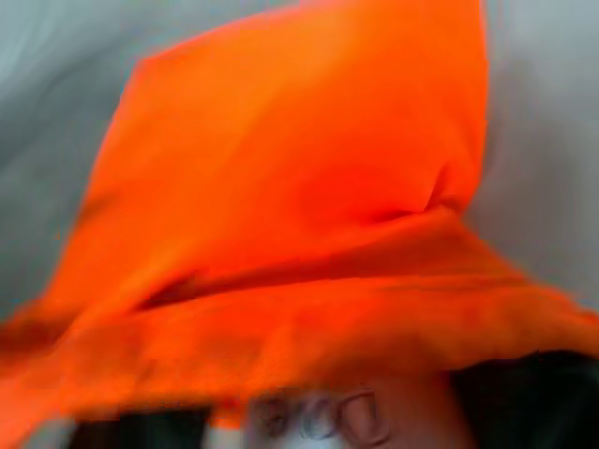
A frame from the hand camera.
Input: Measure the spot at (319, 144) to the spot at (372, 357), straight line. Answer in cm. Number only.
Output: 9.6
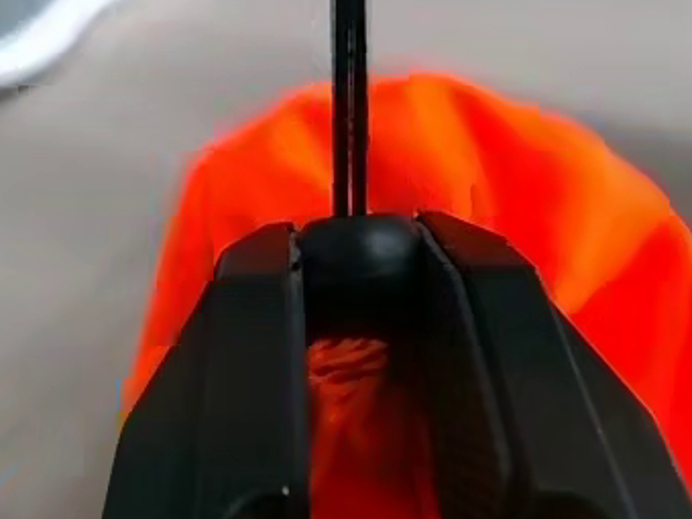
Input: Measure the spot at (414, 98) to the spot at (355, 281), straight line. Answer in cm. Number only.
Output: 5.1
